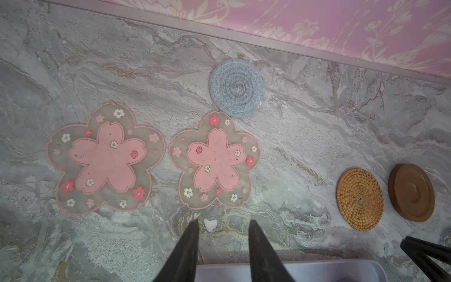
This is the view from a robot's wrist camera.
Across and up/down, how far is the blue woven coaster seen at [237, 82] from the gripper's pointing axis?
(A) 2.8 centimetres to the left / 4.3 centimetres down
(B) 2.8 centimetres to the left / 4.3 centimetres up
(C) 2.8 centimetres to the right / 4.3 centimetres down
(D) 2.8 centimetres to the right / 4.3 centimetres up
D
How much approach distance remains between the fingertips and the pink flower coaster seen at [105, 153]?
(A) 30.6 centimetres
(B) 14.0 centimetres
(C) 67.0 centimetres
B
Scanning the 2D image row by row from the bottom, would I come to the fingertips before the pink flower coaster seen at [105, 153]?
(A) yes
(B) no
A
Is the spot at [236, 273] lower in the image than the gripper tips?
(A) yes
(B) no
A
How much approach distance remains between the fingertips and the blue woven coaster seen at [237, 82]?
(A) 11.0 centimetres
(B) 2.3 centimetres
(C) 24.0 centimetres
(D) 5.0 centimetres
C
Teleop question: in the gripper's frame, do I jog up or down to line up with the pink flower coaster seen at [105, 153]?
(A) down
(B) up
A
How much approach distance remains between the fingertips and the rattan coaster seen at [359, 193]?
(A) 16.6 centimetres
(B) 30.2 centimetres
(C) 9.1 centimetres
A
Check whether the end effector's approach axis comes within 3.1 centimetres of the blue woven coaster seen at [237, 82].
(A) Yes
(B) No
B
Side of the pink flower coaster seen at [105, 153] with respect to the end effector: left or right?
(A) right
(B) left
B
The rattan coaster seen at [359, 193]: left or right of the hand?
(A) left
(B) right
B
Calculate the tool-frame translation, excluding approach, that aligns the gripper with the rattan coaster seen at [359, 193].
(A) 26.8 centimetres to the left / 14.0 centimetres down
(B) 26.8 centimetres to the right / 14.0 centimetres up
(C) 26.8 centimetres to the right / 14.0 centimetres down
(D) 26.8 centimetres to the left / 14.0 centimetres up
C
